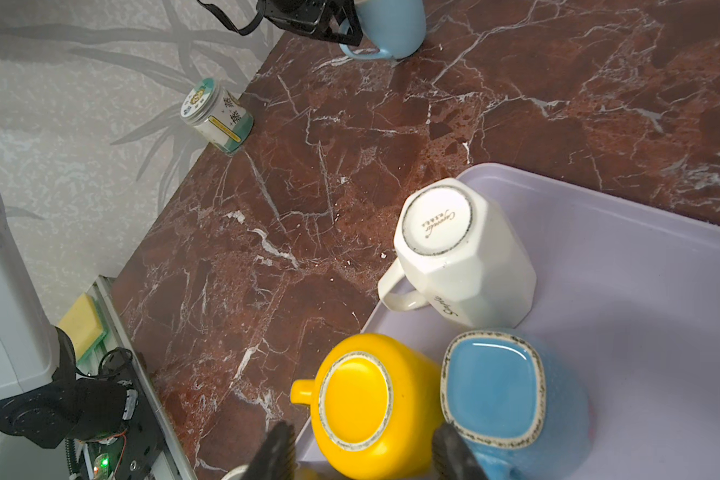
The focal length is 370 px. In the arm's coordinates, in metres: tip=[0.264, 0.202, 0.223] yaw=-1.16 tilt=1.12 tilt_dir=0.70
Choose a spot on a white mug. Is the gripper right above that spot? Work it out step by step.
White mug: pixel (463, 259)
Where the gripper would land: (514, 463)
Offset right in the image: about 0.014 m, after correcting for the viewing angle (in raw pixels, the point is left of the landing spot)
Offset up in the image: about 0.091 m
Image right, in the arm's axes = (cos(yaw), sin(yaw)) = (cos(-1.16), sin(-1.16)) = (0.399, -0.917)
Image up, in the arm's axes = (-sin(yaw), cos(yaw)) = (0.917, 0.399)
Move = offset right * image right + offset up * image up = 0.014 * (0.399, -0.917) + 0.091 * (0.917, 0.399) = (0.089, 0.023) m
New position = tip + move = (0.264, 0.202) + (0.089, 0.023) = (0.353, 0.225) m
Distance to move = sqrt(0.089^2 + 0.023^2) = 0.092 m
Lined up (within 0.02 m)? 0.092 >= 0.02, so no
